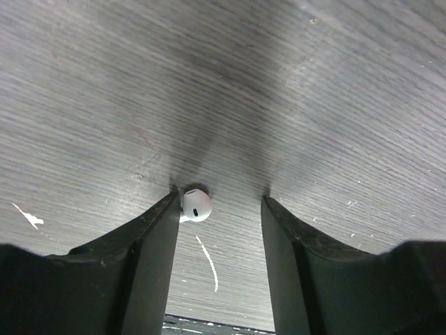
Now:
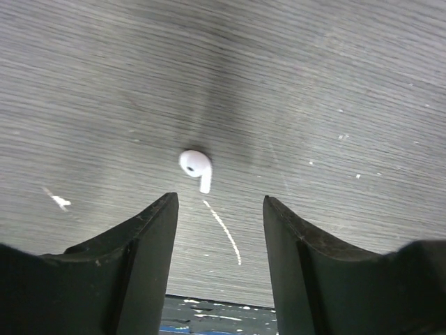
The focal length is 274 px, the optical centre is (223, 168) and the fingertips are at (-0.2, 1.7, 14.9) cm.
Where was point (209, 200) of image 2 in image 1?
[202, 237]
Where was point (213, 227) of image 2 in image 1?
[199, 260]
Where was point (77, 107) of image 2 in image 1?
[76, 133]
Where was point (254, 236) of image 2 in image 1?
[236, 271]
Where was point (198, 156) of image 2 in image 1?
[201, 197]
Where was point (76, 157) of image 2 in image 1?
[62, 181]
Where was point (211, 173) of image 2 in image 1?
[210, 214]
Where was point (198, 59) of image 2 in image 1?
[232, 112]
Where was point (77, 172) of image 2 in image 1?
[60, 194]
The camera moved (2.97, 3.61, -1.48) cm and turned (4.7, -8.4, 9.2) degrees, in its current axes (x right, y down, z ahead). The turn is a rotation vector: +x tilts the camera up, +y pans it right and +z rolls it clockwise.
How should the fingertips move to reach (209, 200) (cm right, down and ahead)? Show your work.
Match in image 1: (202, 237)
Lens distortion: small
With the camera's turn undone = (202, 237) rotated by (-4.7, 8.4, -9.2) degrees = (256, 261)
Disparity in y = 261 − 200 = 61 px
Pixels from centre = 261 − 168 = 93 px
Depth = (focal length × move down − pixels from centre × move ahead) / disparity = (274 × 3.61 − 93 × (-1.48)) / 61 = (989.14 − (-137.64)) / 61 = 1126.78 / 61 = 18.5 cm
Right of the camera = (x − centre x) × depth / focal length = (209 − 223) × 18.5 / 274 = -0.9 cm
Down from the camera = (y − centre y) × depth / focal length = (200 − 168) × 18.5 / 274 = 2.2 cm
From the fingertips = (right, down, depth) − fingertips = (-0.9, 2.2, 18.5) − (-0.2, 1.7, 14.9) = (-0.7, 0.5, 3.6) cm
Between the fingers? no
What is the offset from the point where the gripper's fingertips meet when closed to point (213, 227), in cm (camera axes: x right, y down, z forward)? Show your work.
Match in image 1: (199, 260)
Lens distortion: small
With the camera's turn undone = (199, 260) rotated by (-4.7, 8.4, -9.2) degrees = (256, 285)
Disparity in y = 285 − 227 = 58 px
Pixels from centre = 285 − 168 = 117 px
Depth = (focal length × move down − pixels from centre × move ahead) / disparity = (274 × 3.61 − 117 × (-1.48)) / 58 = (989.14 − (-173.16)) / 58 = 1162.3 / 58 = 20.0 cm
Right of the camera = (x − centre x) × depth / focal length = (213 − 223) × 20.0 / 274 = -0.7 cm
Down from the camera = (y − centre y) × depth / focal length = (227 − 168) × 20.0 / 274 = 4.3 cm
From the fingertips = (right, down, depth) − fingertips = (-0.7, 4.3, 20.0) − (-0.2, 1.7, 14.9) = (-0.5, 2.6, 5.1) cm
Between the fingers? no
